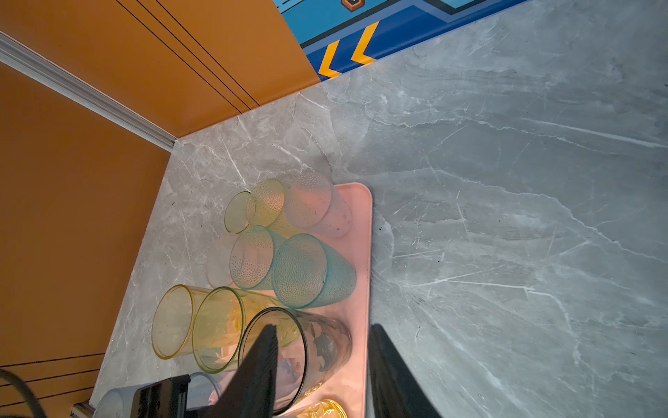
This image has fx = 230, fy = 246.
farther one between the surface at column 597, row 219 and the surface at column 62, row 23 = The surface at column 62, row 23
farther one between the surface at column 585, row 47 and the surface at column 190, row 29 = The surface at column 190, row 29
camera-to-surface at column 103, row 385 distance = 55.9 cm
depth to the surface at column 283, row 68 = 55.4 cm
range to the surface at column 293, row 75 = 57.0 cm
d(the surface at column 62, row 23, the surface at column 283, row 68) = 47.0 cm
